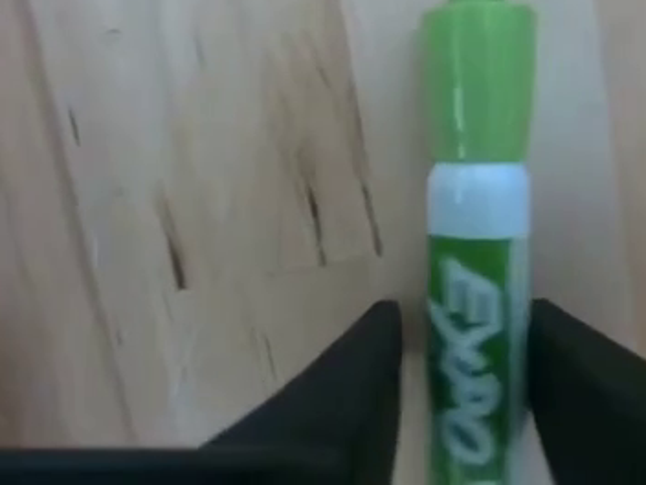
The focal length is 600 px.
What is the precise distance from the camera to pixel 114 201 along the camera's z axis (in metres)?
0.098

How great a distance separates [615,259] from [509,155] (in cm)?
2.7

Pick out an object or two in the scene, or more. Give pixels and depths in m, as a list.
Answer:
- green marker (476, 252): 0.081 m

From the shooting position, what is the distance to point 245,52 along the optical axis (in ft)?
0.297

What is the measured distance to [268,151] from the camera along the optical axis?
0.305 feet

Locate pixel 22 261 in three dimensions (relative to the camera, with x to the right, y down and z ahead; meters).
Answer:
(-0.047, 0.003, 0.102)

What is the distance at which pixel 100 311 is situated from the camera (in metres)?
0.102

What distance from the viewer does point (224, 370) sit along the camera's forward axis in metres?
0.101

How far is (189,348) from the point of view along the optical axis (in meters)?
0.101

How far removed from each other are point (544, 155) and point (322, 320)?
4.4 centimetres

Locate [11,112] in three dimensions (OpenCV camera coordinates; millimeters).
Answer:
(-47, -20, 97)

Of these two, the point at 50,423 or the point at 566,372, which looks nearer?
the point at 566,372

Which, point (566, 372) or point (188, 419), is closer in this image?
point (566, 372)

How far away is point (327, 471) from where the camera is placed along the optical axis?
0.052 metres

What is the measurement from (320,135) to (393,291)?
2.6 cm

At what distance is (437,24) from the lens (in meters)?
0.079

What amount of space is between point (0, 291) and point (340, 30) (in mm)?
68
